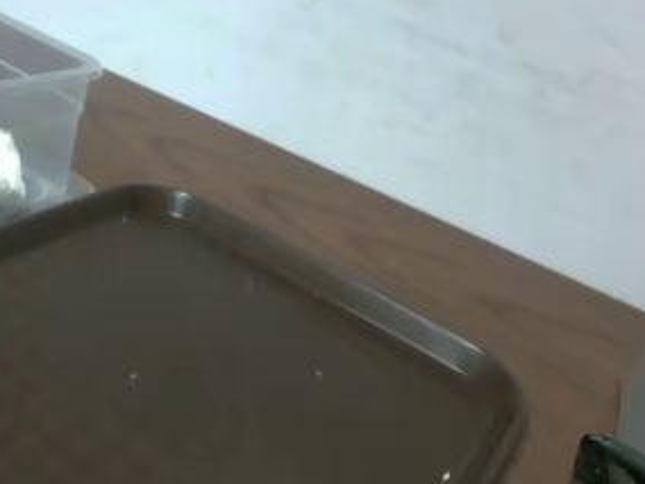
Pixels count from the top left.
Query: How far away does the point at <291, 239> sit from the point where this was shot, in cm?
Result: 54.7 centimeters
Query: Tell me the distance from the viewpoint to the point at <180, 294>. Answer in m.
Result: 0.437 meters
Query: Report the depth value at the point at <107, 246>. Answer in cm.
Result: 46.0 centimeters
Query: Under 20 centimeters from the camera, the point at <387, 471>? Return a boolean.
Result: false
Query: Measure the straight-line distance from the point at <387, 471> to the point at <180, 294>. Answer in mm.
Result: 158 millimeters
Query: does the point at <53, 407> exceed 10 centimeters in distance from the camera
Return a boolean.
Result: true
